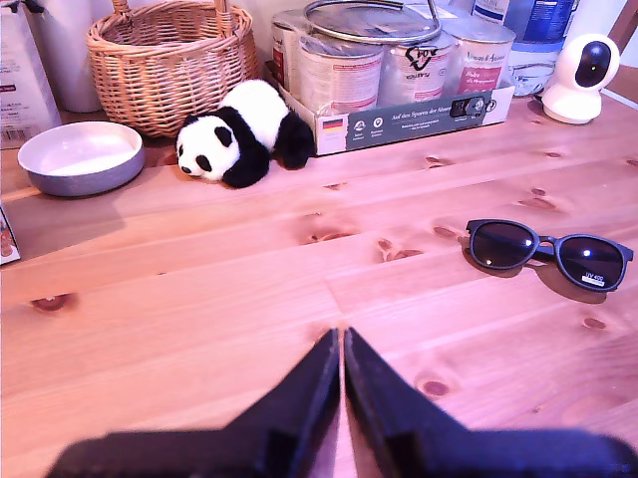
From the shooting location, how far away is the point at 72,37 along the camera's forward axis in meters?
0.58

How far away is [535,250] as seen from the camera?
0.41m

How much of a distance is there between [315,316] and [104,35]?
17.21 inches

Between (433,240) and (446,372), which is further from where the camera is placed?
(433,240)

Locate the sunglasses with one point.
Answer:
[549,251]

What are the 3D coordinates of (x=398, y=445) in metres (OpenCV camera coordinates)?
(0.011, 0.030, 0.066)

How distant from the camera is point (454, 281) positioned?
40.8cm

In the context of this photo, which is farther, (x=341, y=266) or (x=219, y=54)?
(x=219, y=54)

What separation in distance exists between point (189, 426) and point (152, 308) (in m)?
0.11

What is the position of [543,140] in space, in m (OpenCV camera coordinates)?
(0.305, -0.145, 0.635)

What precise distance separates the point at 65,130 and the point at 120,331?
30.3cm

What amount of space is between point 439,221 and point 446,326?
0.470ft

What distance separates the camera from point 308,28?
1.820 ft

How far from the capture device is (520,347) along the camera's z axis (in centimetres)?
35.4

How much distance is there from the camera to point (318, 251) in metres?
0.43

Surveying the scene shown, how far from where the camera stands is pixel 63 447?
0.28m

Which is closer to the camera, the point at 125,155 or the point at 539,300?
the point at 539,300

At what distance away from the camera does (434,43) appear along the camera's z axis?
55.4cm
